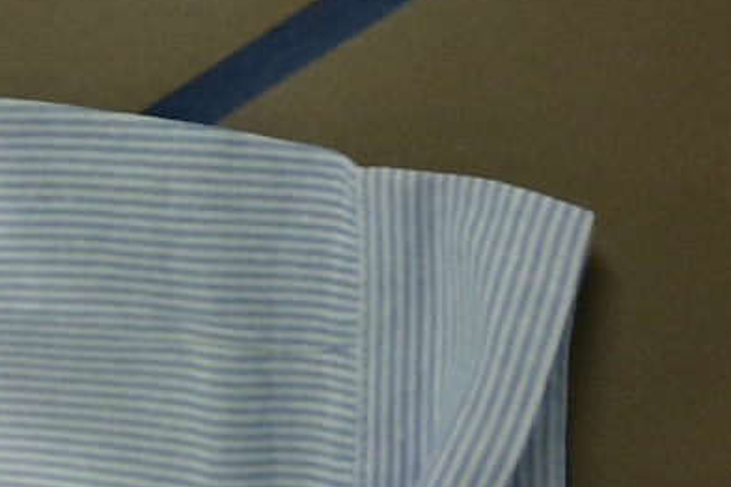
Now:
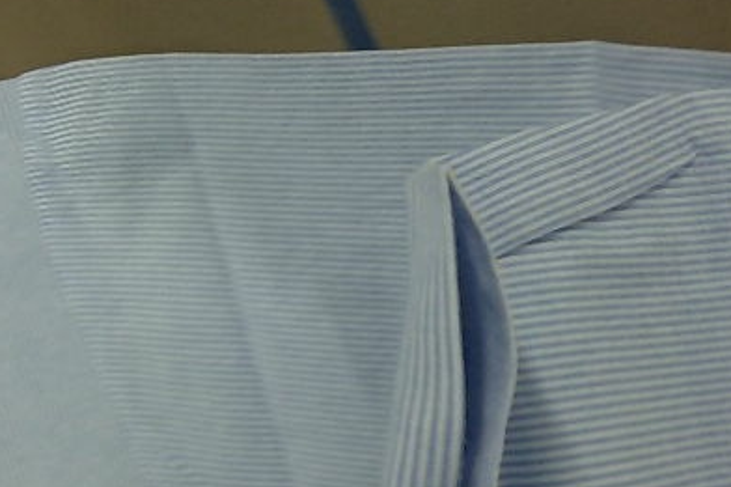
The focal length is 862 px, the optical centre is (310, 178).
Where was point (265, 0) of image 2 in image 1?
out of view
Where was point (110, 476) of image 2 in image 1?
out of view
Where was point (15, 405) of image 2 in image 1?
out of view
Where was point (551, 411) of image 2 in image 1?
out of view
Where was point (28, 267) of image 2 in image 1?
out of view
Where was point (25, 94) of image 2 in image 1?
out of view
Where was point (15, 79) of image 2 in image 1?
out of view
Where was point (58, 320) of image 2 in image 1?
out of view
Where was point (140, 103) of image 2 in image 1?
out of view
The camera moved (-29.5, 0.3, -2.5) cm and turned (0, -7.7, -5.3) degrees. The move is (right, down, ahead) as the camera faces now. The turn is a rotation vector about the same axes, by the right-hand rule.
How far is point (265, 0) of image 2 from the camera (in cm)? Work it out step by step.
Same point in image 1: out of view, so can't triangulate
Estimated depth ≈ 30.4 cm
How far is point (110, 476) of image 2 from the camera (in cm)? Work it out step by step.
Same point in image 1: out of view, so can't triangulate
Estimated depth ≈ 31.3 cm
